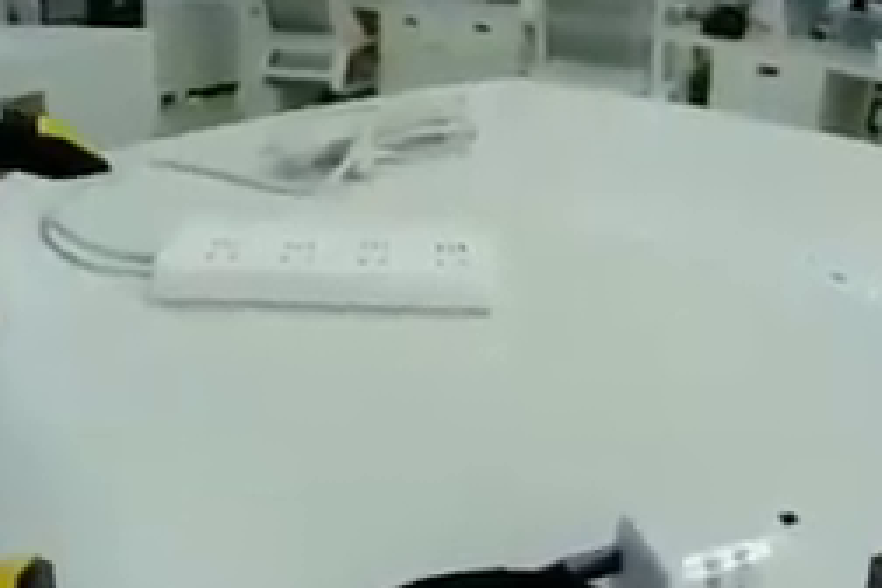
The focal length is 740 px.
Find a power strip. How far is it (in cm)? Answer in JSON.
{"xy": [285, 260], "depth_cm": 43.1}
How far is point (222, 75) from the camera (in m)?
4.285
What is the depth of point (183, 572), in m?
0.230
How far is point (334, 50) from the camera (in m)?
3.244
